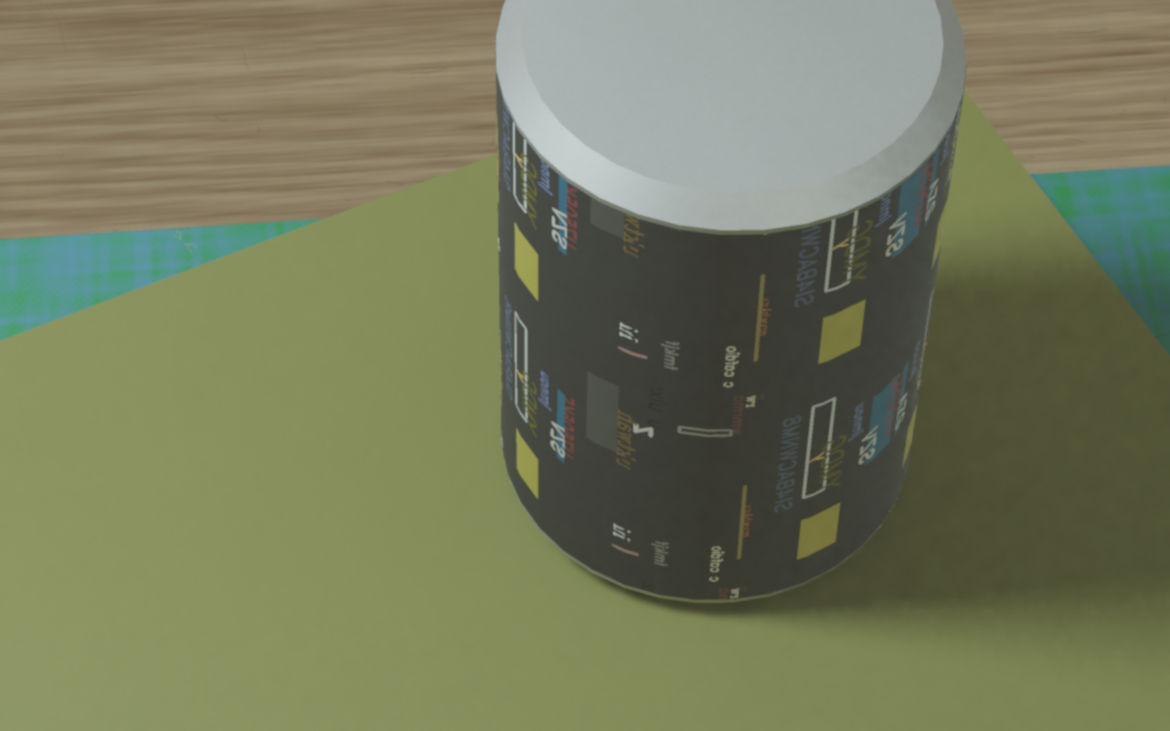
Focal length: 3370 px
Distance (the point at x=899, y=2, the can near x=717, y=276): 2 inches
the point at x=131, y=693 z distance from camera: 23 inches
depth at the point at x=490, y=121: 65 inches
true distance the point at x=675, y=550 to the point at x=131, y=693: 4 inches
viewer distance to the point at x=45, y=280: 25 inches
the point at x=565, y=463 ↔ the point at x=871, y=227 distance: 3 inches
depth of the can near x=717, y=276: 20 inches
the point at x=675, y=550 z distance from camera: 23 inches
